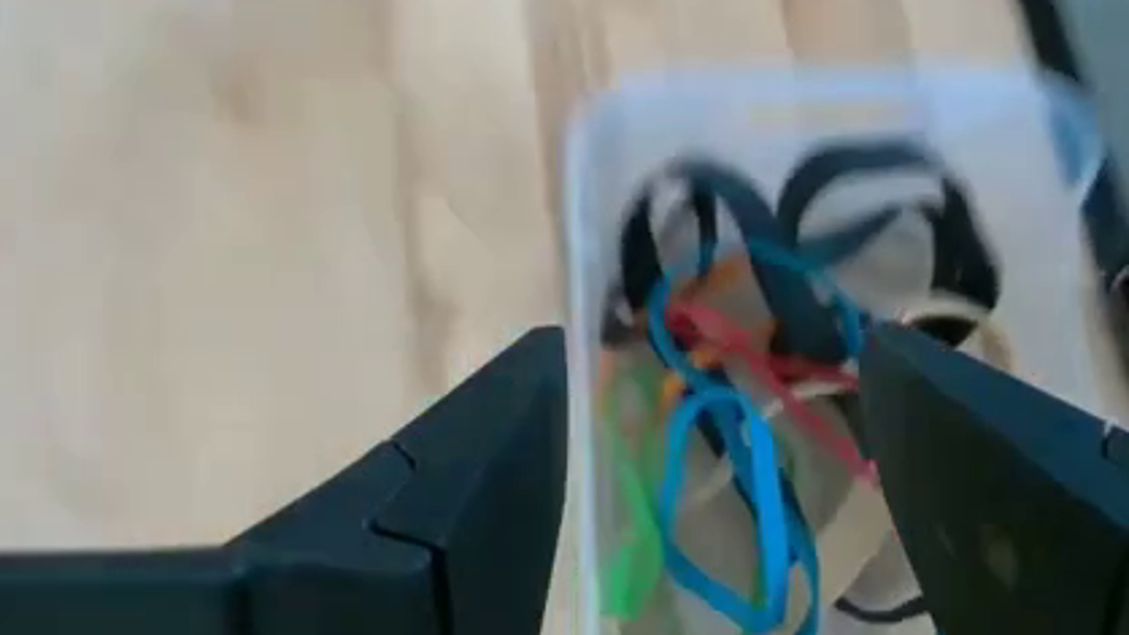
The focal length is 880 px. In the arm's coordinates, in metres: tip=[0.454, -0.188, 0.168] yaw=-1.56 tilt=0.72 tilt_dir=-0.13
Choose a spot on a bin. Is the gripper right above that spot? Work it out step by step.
Bin: pixel (609, 149)
Where the gripper would land: (599, 454)
Error right in the image ~ 0.002 m
Error up in the image ~ 0.098 m
Image right, in the arm's axes = (cos(yaw), sin(yaw)) = (cos(-1.56), sin(-1.56)) = (0.011, -1.000)
Image up, in the arm's axes = (-sin(yaw), cos(yaw)) = (1.000, 0.011)
Move = error right * image right + error up * image up = 0.002 * (0.011, -1.000) + 0.098 * (1.000, 0.011) = (0.098, -0.001) m
New position = tip + move = (0.454, -0.188) + (0.098, -0.001) = (0.552, -0.189) m
Length of the move = sqrt(0.098**2 + (-0.001)**2) = 0.098 m
Lined up (within 0.02 m)? 0.098 >= 0.02, so no
